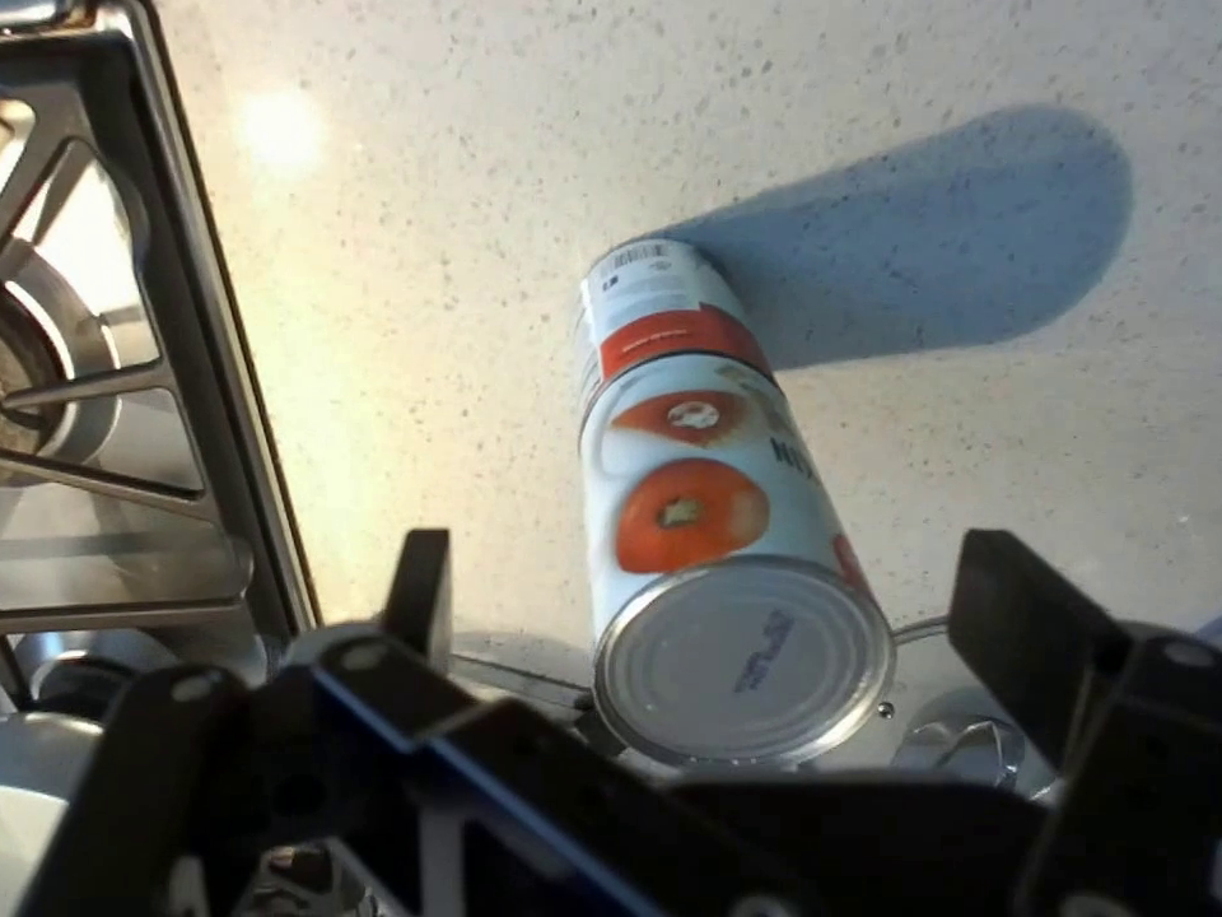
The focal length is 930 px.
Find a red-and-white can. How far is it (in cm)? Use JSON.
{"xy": [745, 645], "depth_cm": 23.0}
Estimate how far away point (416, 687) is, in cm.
10.8
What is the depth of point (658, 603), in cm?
22.3
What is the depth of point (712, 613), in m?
0.225
